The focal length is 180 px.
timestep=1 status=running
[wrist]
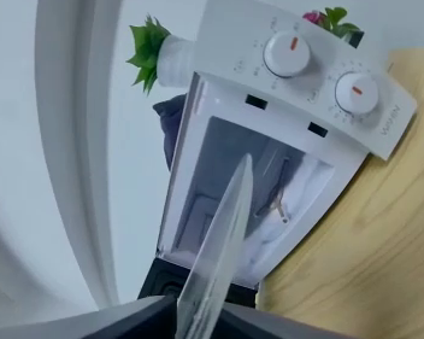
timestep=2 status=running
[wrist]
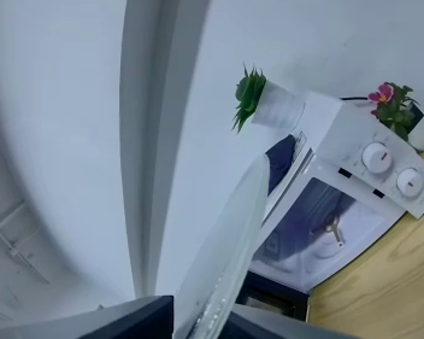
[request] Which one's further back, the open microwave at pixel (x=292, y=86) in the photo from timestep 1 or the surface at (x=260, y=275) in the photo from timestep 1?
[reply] The surface at (x=260, y=275) in the photo from timestep 1.
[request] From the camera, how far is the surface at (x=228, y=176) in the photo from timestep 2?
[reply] 703 mm.
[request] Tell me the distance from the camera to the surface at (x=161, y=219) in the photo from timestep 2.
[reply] 946 mm.
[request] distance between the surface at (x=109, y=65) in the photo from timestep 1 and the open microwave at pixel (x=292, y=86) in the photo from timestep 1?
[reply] 554 mm.
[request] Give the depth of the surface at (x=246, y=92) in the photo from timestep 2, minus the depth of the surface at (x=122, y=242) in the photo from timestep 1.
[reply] -480 mm.
